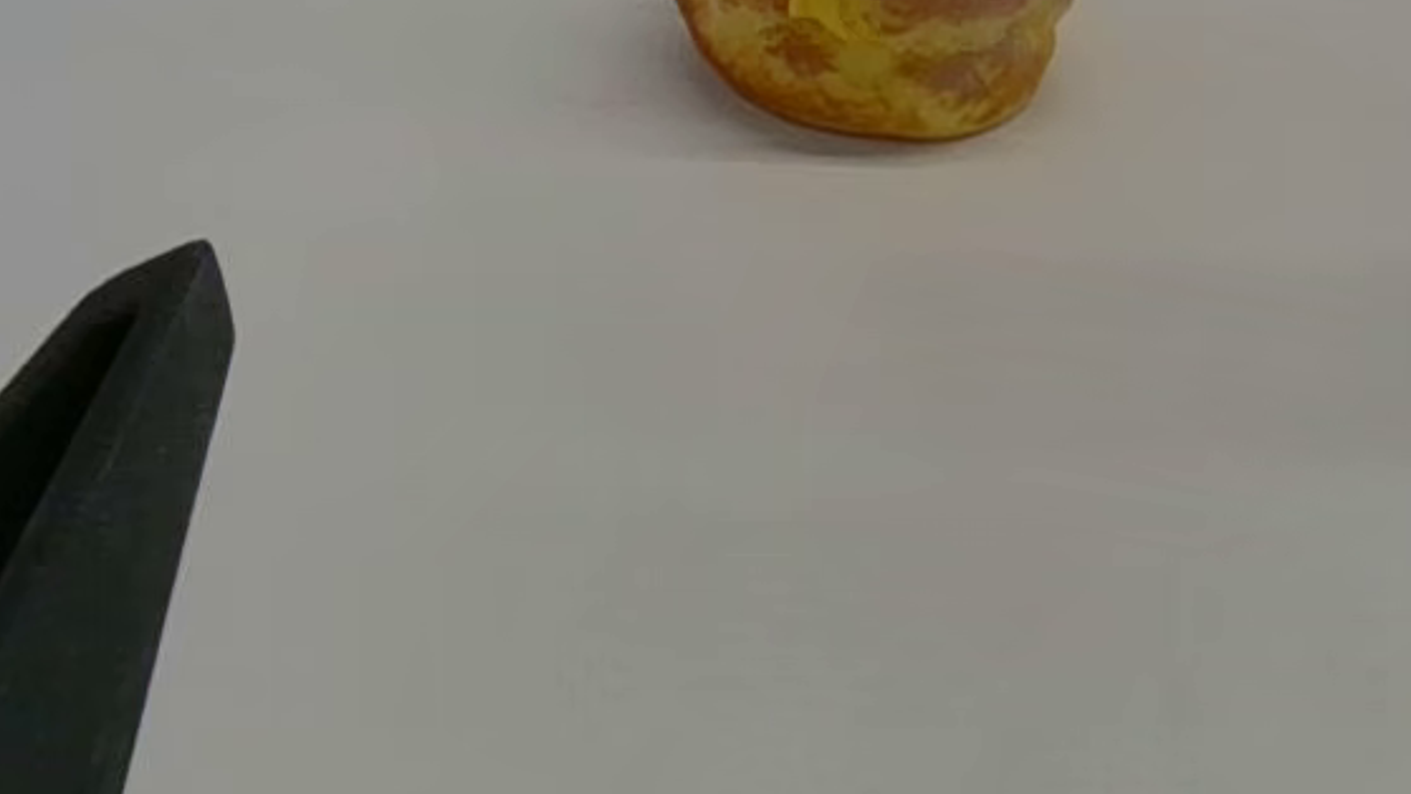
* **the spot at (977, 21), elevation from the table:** 3 cm
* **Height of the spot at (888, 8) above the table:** 3 cm
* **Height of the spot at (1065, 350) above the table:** 0 cm
